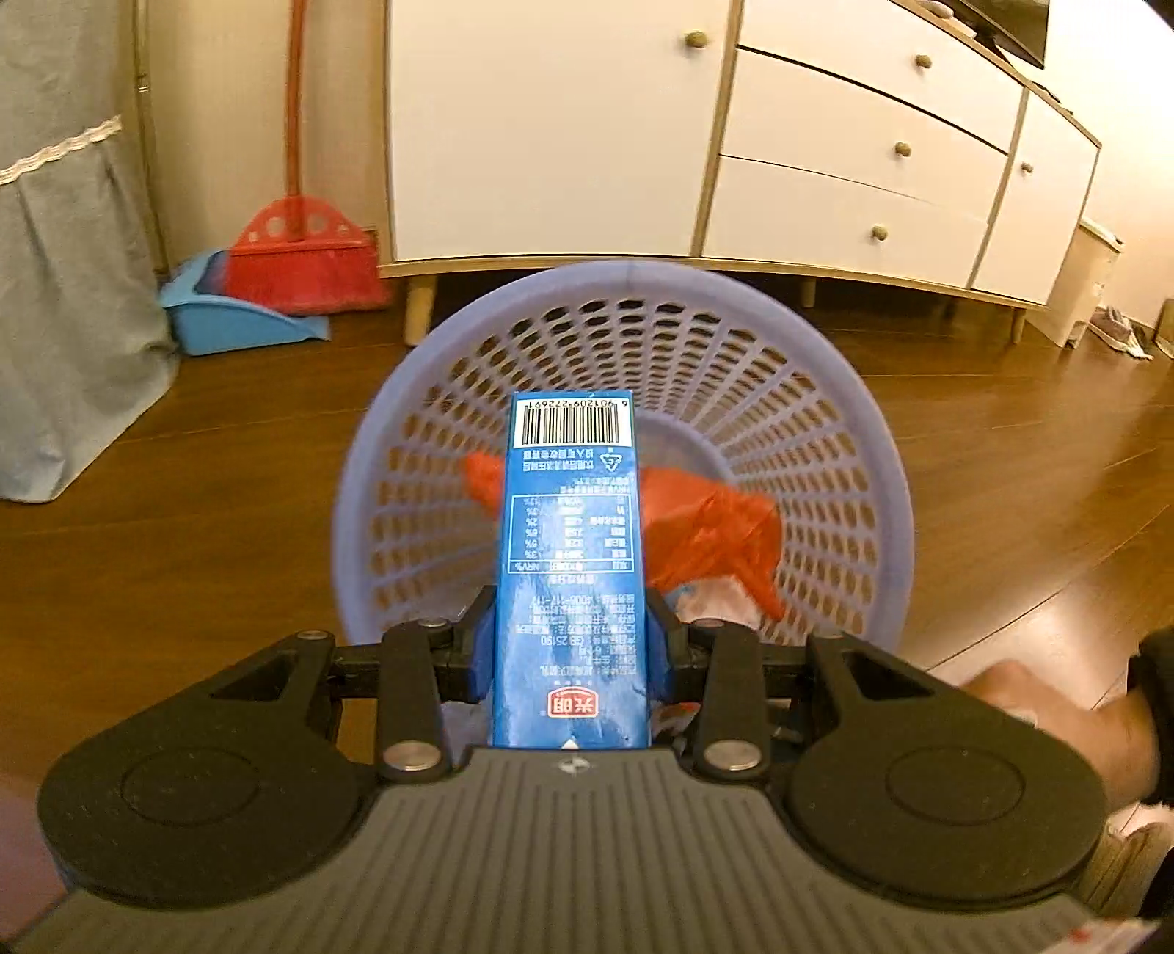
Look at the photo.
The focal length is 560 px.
**Question:** Would the barcode need a longer hook than the dustpan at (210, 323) to pull it in to the camera?
**Answer:** no

**Question:** Suppose the planner mirrors the frame horizontally. Which side, left or right, holds the dustpan?
**Answer:** right

**Question:** If a divider is placed between the dustpan and the barcode, on which side of it in the image does the barcode end up, left or right?
**Answer:** right

**Question:** If a robot cleared objects in order of distance from the camera, nearest first, would the barcode be cleared before the dustpan?
**Answer:** yes

